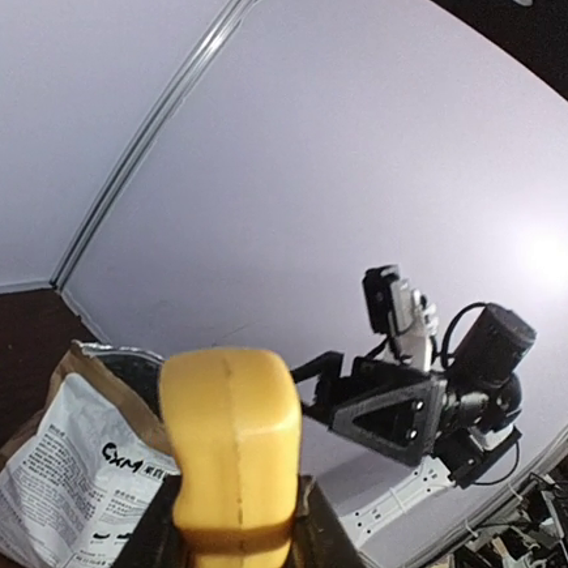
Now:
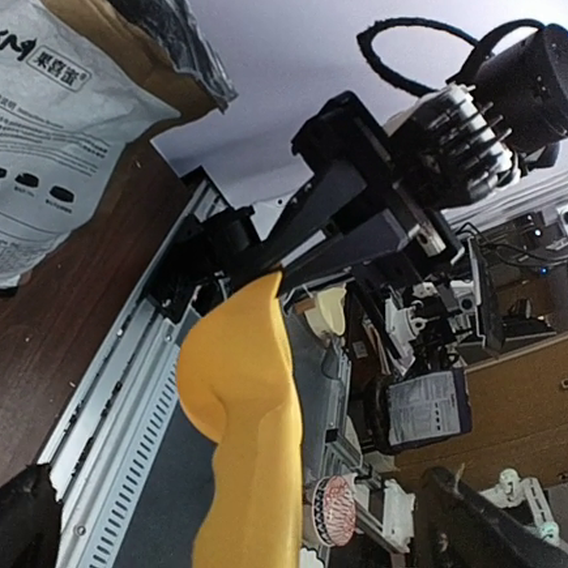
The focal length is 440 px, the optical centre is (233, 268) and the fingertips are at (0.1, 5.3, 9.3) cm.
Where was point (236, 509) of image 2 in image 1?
out of view
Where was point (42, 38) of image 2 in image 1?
[146, 459]
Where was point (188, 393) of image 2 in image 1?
out of view
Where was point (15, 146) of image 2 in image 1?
[135, 521]
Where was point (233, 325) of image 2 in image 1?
out of view
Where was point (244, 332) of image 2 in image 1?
out of view
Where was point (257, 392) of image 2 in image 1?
out of view
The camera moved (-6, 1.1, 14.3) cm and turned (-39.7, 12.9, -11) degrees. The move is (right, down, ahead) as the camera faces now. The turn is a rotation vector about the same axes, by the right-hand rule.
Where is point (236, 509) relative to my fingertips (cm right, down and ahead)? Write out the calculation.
Same point in image 1: out of view, so can't triangulate
Depth ≈ 9.2 cm
Right of the camera ≈ 0.1 cm
Down from the camera ≈ 5.6 cm
From the fingertips = (right, down, depth) − fingertips = (0.1, 5.6, 9.2) − (0.1, 5.3, 9.3) = (0.0, 0.3, -0.1) cm
Between the fingers? yes
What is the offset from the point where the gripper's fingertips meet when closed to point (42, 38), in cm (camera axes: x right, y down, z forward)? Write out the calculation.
Same point in image 1: (146, 459)
Lens distortion: too large to triangulate
Depth ≈ 19.4 cm
Right of the camera ≈ -10.0 cm
Down from the camera ≈ -12.0 cm
From the fingertips = (right, down, depth) − fingertips = (-10.0, -12.0, 19.4) − (0.1, 5.3, 9.3) = (-10.1, -17.3, 10.1) cm
Between the fingers? no
